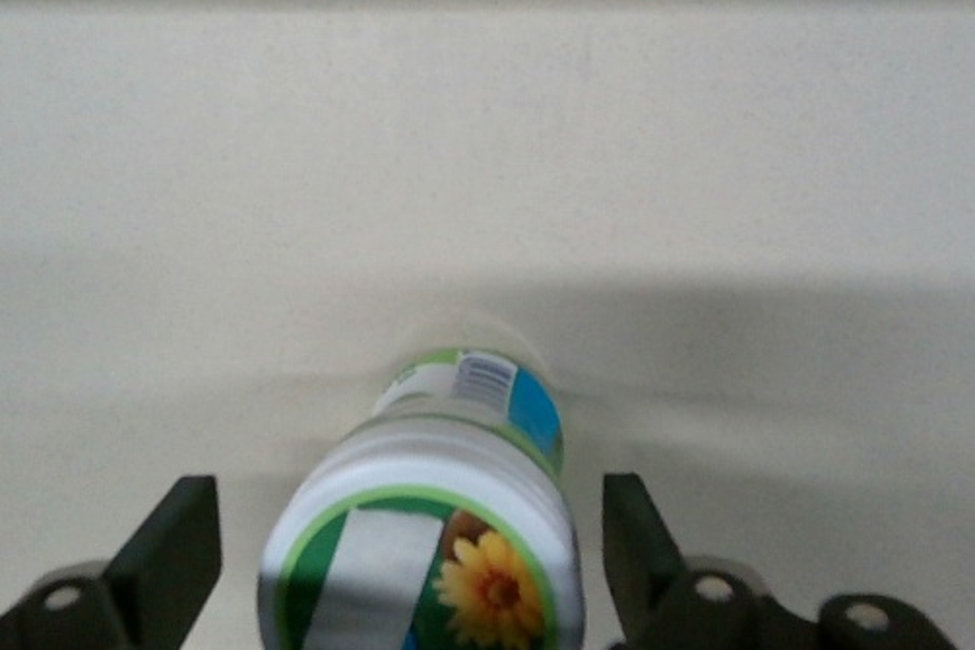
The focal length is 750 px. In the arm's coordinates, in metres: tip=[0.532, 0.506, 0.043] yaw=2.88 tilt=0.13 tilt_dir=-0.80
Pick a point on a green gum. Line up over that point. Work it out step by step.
Green gum: at (423, 581)
Spot straight below the gripper: (413, 488)
Offset right in the picture ≈ 0.007 m
Offset up in the picture ≈ 0.000 m
Picture right, in the arm's axes = (cos(yaw), sin(yaw)) = (cos(2.88), sin(2.88)) = (-0.966, 0.259)
Picture up, in the arm's axes = (-sin(yaw), cos(yaw)) = (-0.259, -0.966)
Move = offset right * picture right + offset up * picture up = 0.007 * (-0.966, 0.259) + 0.000 * (-0.259, -0.966) = (-0.007, 0.002) m
New position = tip + move = (0.532, 0.506) + (-0.007, 0.002) = (0.525, 0.508) m
Distance to move = sqrt((-0.007)^2 + 0.002^2) = 0.007 m
Lined up to begin with (within 0.02 m)? 0.007 < 0.02, so yes
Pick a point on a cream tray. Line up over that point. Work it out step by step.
Cream tray: at (125, 154)
Spot straight below the gripper: (413, 488)
Offset right in the picture ≈ -0.088 m
Offset up in the picture ≈ 0.074 m
Picture right, in the arm's axes = (cos(yaw), sin(yaw)) = (cos(2.88), sin(2.88)) = (-0.966, 0.259)
Picture up, in the arm's axes = (-sin(yaw), cos(yaw)) = (-0.259, -0.966)
Move = offset right * picture right + offset up * picture up = -0.088 * (-0.966, 0.259) + 0.074 * (-0.259, -0.966) = (0.066, -0.094) m
New position = tip + move = (0.532, 0.506) + (0.066, -0.094) = (0.598, 0.412) m
Distance to move = sqrt(0.066^2 + (-0.094)^2) = 0.115 m
Lined up to begin with (within 0.02 m)? 0.115 >= 0.02, so no
